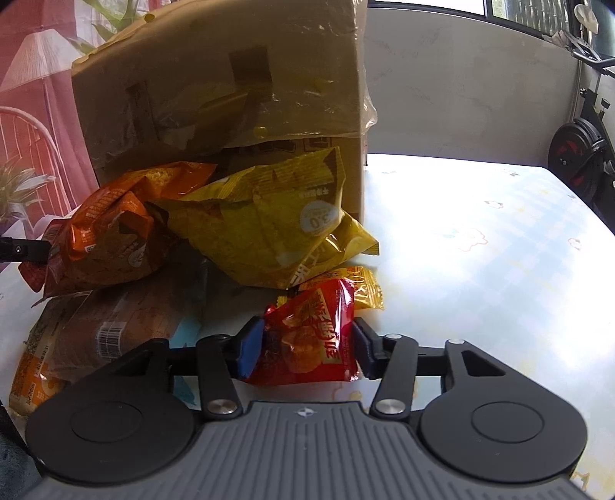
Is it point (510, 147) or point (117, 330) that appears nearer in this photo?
point (117, 330)

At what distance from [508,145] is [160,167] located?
179.2 centimetres

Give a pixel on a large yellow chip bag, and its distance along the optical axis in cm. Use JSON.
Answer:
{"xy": [269, 219], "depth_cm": 14.7}

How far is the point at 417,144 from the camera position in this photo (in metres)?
1.415

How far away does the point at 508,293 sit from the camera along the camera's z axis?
176 mm

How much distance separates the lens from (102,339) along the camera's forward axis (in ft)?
0.402

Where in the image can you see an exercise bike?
(580, 154)

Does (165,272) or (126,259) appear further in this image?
(165,272)

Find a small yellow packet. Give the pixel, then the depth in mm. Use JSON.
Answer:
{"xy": [365, 289], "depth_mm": 155}

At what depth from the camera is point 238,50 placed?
156 millimetres

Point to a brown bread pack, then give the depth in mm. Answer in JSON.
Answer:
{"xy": [108, 331], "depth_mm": 126}

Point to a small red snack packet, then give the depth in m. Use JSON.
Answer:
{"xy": [311, 339], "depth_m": 0.121}

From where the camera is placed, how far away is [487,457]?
1.39 inches

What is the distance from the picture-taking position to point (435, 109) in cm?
127.4

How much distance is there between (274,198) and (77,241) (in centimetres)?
11.5

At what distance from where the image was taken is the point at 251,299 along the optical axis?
7.98 inches

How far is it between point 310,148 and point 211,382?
0.552 ft

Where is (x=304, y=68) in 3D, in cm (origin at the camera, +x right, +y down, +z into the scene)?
(-0.1, -12.1, 15.9)

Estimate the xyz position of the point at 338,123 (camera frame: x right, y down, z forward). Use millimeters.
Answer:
(22, -88, 179)

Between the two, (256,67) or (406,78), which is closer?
(256,67)

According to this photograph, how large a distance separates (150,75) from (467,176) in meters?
0.405

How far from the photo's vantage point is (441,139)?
136.6 centimetres

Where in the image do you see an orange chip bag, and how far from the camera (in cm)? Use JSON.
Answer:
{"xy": [112, 235], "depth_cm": 13.0}
